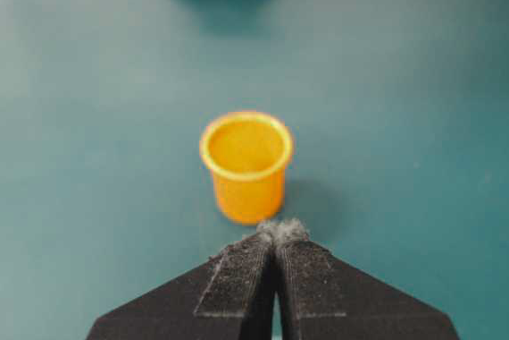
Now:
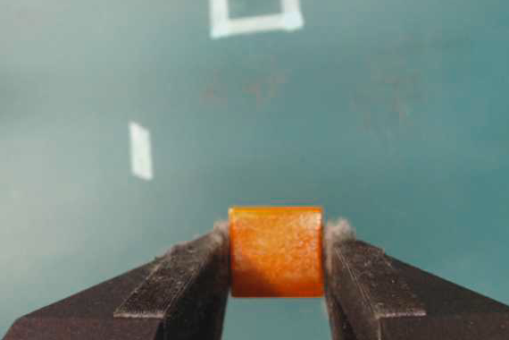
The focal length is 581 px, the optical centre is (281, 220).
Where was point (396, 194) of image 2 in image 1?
out of view
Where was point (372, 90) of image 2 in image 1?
out of view
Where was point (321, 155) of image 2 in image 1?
out of view
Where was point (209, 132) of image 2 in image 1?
out of view
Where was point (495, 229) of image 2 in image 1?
out of view
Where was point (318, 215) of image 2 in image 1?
moved
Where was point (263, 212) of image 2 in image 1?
moved
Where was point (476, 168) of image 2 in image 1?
out of view
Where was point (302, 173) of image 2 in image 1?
out of view
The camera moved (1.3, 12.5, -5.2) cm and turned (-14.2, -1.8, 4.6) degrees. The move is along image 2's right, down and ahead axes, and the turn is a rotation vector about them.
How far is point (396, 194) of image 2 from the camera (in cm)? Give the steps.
Same point in image 1: out of view, so can't triangulate
Depth by eye ≈ 36.7 cm
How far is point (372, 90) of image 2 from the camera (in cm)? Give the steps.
Same point in image 1: out of view, so can't triangulate
Depth by eye ≈ 39.5 cm
